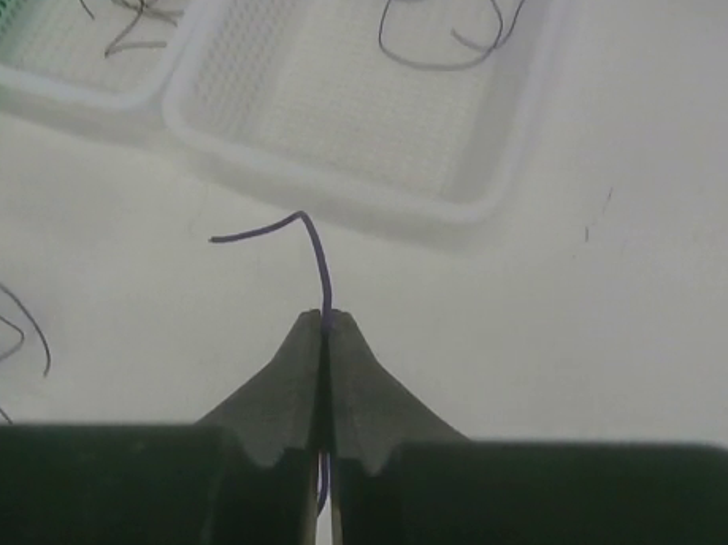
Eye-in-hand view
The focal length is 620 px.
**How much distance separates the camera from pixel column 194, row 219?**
~21.1 in

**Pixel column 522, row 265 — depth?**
~20.3 in

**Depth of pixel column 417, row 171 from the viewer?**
~21.2 in

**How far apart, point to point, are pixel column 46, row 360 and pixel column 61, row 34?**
~13.0 in

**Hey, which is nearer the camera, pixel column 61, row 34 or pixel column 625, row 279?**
pixel column 625, row 279

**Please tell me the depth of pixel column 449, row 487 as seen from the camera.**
~1.3 in

